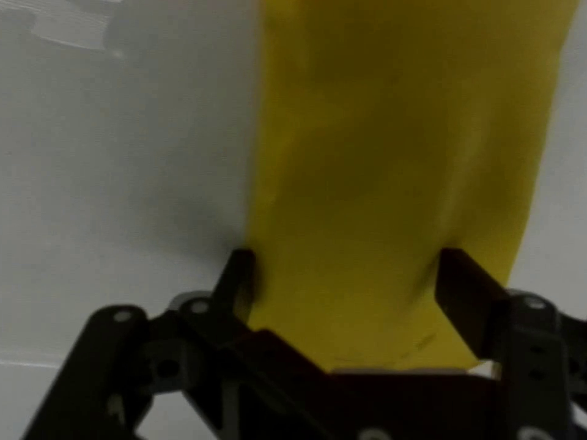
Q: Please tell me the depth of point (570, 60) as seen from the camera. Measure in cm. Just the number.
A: 15
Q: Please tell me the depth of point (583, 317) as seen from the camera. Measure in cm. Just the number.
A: 23
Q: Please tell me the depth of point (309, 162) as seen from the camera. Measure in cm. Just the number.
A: 14
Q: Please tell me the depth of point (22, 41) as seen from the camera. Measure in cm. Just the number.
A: 10
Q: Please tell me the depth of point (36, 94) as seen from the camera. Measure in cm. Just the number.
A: 11
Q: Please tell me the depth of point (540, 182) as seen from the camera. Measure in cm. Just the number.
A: 18
